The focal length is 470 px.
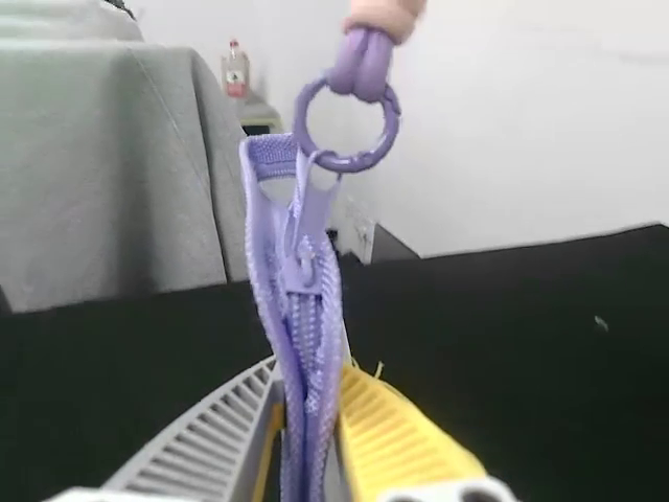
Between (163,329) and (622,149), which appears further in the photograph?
(622,149)

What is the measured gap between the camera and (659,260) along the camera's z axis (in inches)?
22.79

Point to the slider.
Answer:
(303, 261)

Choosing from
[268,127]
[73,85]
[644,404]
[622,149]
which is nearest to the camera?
[644,404]

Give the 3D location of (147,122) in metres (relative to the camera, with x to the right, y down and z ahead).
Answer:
(-0.204, -0.145, 0.556)

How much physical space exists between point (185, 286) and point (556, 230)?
0.677 m

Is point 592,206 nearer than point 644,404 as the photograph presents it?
No

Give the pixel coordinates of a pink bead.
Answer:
(385, 14)

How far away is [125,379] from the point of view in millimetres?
366

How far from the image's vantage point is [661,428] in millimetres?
338

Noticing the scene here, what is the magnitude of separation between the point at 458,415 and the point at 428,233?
0.998 meters

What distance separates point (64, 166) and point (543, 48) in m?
0.817

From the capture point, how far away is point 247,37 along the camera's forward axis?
5.390 ft

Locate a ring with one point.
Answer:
(350, 164)

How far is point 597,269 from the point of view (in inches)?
21.74

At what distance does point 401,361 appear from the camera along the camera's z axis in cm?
39.5

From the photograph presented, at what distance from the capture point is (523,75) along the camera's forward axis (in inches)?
36.35

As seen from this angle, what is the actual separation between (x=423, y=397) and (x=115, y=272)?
41.0cm

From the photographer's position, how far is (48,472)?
0.956 feet

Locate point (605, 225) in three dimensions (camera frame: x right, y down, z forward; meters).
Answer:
(0.467, -0.036, 0.787)
